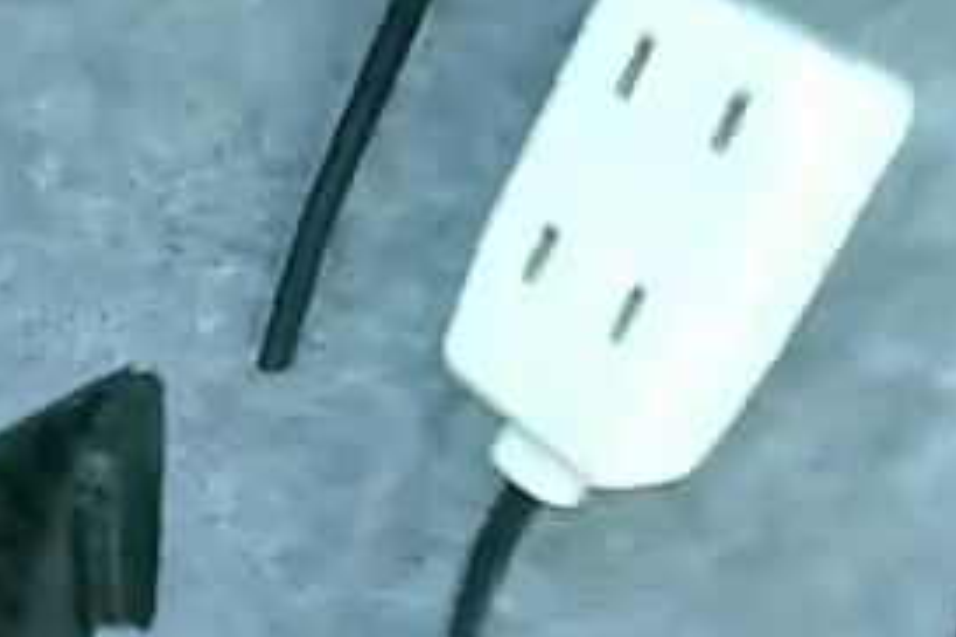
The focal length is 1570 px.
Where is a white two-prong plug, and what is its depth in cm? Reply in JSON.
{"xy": [705, 155], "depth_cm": 16.2}
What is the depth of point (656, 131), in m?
0.167
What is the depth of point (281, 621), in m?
0.209
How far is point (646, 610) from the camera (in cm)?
20.0
